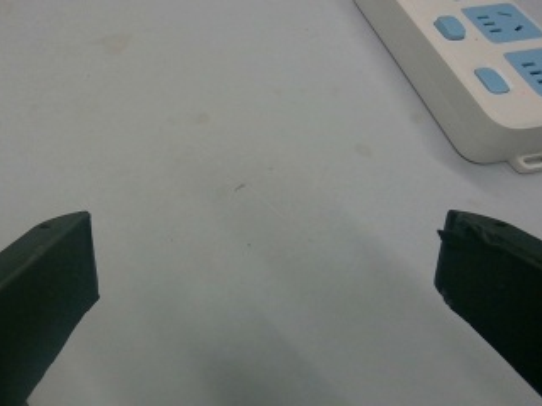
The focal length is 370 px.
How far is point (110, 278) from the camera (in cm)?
15.5
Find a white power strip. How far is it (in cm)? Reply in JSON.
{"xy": [503, 87], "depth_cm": 18.0}
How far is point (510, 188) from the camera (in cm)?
18.4
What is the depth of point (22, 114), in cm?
20.3
